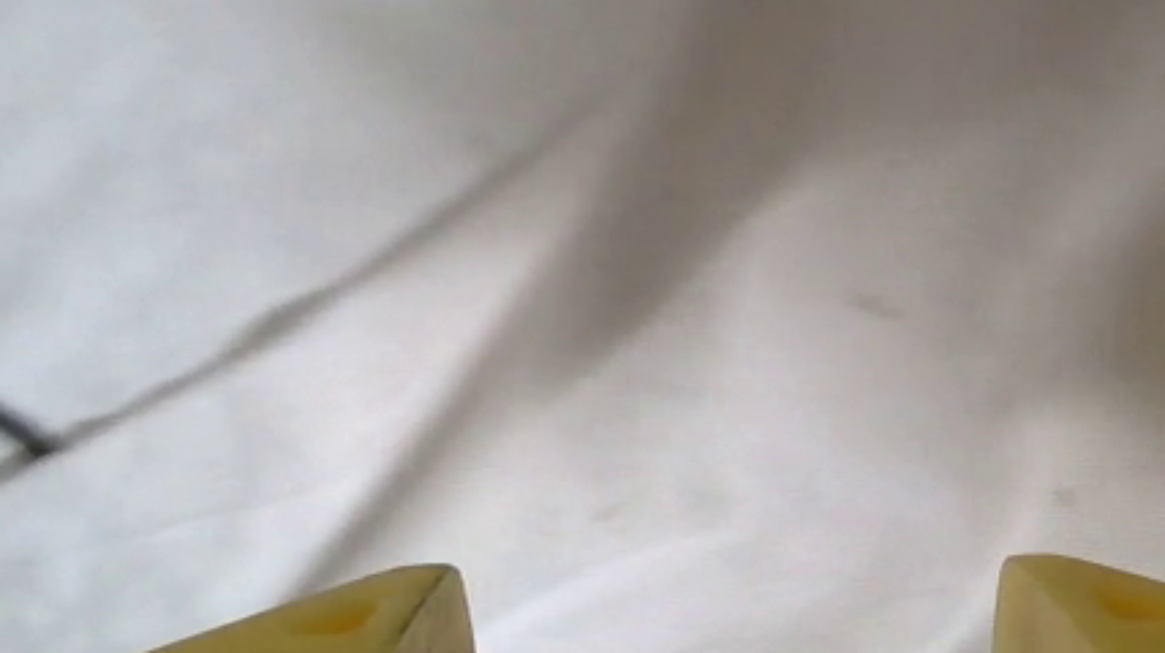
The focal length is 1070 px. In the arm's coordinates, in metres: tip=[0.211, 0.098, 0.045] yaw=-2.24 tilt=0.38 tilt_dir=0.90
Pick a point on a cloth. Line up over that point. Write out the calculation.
Cloth: at (842, 74)
Where the gripper would land: (843, 386)
Offset right in the picture ≈ -0.001 m
Offset up in the picture ≈ 0.038 m
Picture right, in the arm's axes = (cos(yaw), sin(yaw)) = (cos(-2.24), sin(-2.24)) = (-0.620, -0.784)
Picture up, in the arm's axes = (-sin(yaw), cos(yaw)) = (0.784, -0.620)
Move = offset right * picture right + offset up * picture up = -0.001 * (-0.620, -0.784) + 0.038 * (0.784, -0.620) = (0.030, -0.023) m
Goal = tip + move = (0.211, 0.098) + (0.030, -0.023) = (0.241, 0.075) m
Distance to move = sqrt(0.030^2 + (-0.023)^2) = 0.038 m
Lined up already (within 0.02 m)? 0.038 >= 0.02, so no
